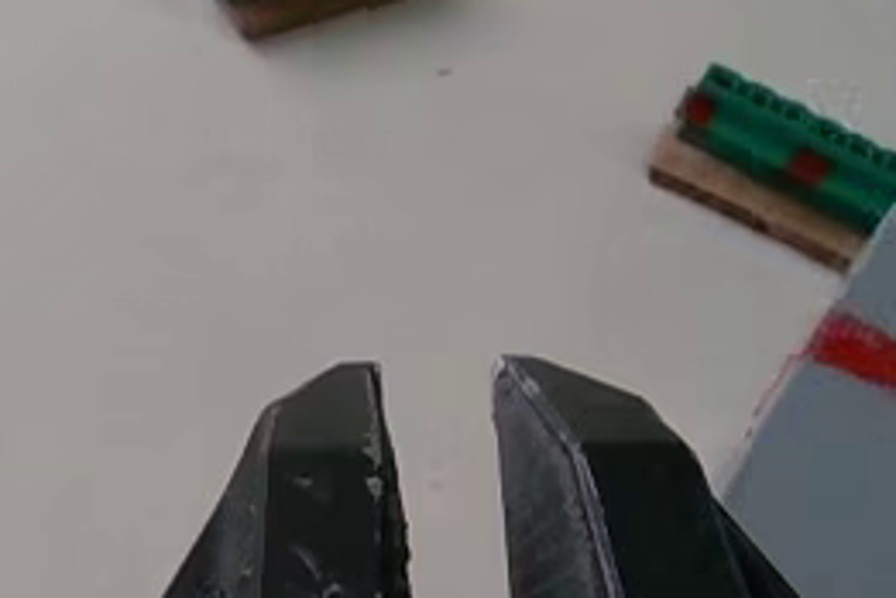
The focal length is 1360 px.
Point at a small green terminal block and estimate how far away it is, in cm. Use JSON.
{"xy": [787, 146], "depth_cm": 25.4}
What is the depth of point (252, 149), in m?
0.248
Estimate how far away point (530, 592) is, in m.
0.084
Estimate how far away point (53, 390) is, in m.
0.205
